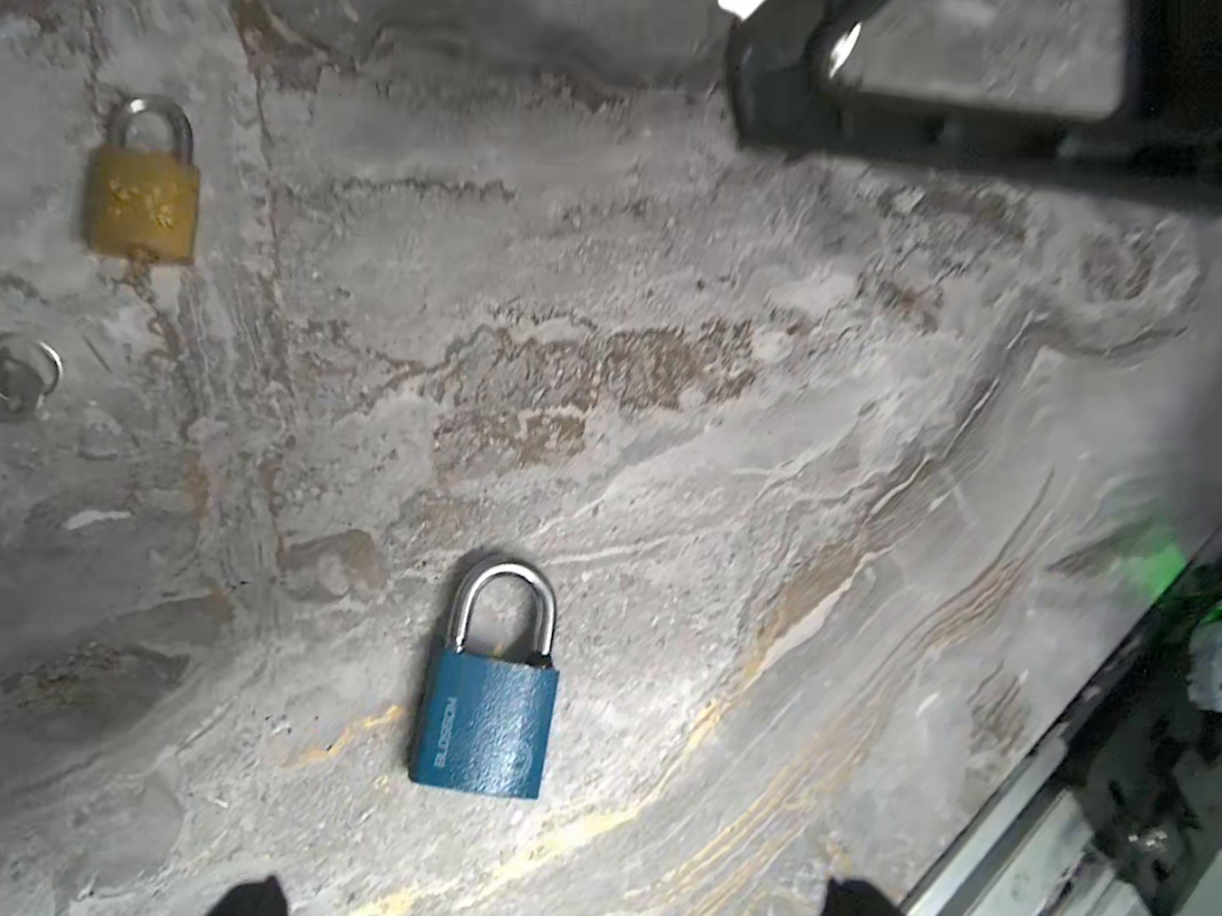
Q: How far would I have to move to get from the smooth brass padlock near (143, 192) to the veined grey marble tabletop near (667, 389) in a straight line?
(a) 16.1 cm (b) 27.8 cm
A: a
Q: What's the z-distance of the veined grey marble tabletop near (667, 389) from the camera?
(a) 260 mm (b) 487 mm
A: a
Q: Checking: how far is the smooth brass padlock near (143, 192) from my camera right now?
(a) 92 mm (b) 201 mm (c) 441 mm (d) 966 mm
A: b
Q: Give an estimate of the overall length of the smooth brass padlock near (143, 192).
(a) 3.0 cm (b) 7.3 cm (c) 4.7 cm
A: c
